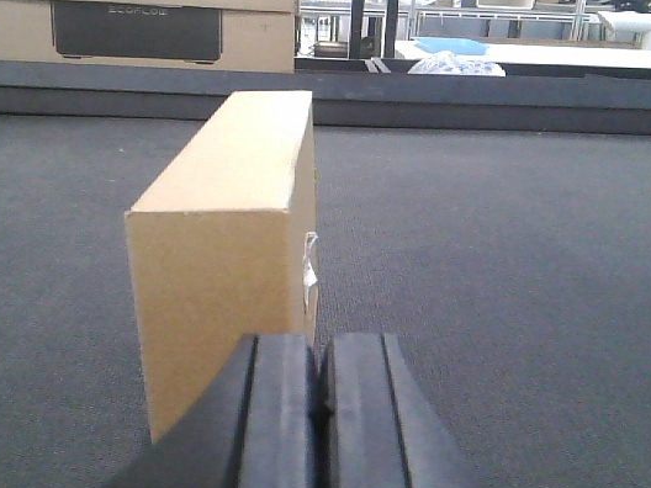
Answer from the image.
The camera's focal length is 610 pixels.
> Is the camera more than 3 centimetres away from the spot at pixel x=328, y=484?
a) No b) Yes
b)
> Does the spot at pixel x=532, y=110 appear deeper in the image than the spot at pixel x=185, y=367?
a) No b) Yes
b)
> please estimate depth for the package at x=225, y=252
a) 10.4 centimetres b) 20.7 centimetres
b)
